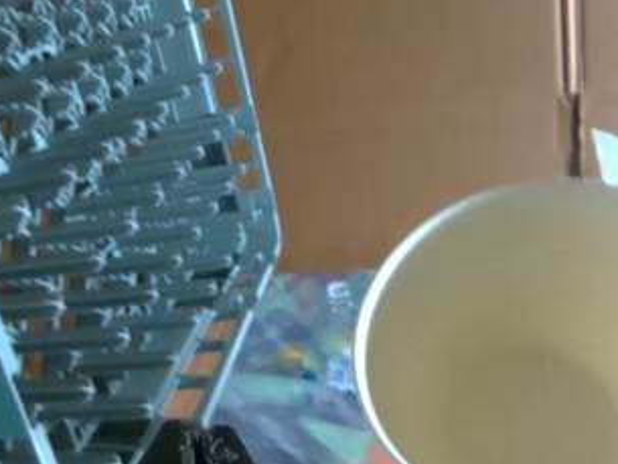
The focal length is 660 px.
Who is nearer to the camera, point (96, 45) or point (416, 132)? Format: JSON

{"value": "point (96, 45)"}

What is the direct line distance between point (416, 132) and point (9, 402) in cm? Format: JSON

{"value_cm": 70}

Estimate the depth separation of point (238, 250) relative to point (507, 300). Report lengths in cm. Format: JSON

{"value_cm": 53}

what is distance of point (223, 448) to the camera
Report lengths in cm. Format: JSON

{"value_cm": 8}

More than 30 cm between the camera and point (193, 73)? Format: JSON

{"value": true}

Kindly provide the distance between point (507, 300) and point (223, 448). Report lengths in cm. Format: JSON

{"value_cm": 13}

At what distance from the camera does point (9, 402) appear in cm? Format: JSON

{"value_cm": 27}

